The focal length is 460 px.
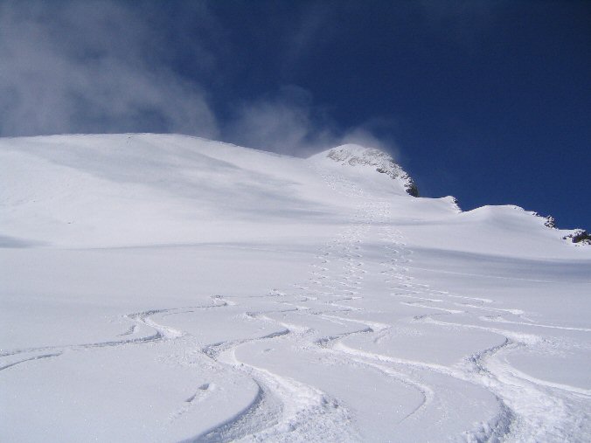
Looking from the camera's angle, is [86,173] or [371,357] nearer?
[371,357]

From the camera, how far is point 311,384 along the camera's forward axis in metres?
3.23

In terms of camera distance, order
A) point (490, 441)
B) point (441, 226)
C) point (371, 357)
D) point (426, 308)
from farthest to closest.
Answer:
point (441, 226)
point (426, 308)
point (371, 357)
point (490, 441)

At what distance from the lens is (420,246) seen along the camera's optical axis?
19219 mm

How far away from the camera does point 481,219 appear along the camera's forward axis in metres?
28.3

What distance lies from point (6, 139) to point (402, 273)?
4846 centimetres

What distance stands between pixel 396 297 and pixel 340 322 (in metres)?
3.42

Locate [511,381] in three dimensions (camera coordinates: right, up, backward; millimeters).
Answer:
(1652, -1222, -3529)

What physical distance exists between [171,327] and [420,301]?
5.13 m

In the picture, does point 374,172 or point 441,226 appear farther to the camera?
point 374,172

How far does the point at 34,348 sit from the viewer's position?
3746 mm

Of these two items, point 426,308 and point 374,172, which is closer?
point 426,308

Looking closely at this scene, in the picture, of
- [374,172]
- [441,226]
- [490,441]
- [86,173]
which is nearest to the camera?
[490,441]

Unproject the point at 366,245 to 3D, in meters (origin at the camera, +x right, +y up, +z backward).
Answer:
(2.96, -0.98, -19.19)

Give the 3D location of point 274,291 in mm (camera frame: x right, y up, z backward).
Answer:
(-405, -1324, -8750)

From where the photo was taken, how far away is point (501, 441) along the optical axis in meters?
2.50

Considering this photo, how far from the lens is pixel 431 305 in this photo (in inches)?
317

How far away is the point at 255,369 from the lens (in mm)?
3543

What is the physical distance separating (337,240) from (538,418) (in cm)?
1697

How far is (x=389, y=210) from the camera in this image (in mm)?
35094

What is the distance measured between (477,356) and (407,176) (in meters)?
69.0

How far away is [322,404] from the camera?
9.39 ft

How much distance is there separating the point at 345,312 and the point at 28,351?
4206 millimetres
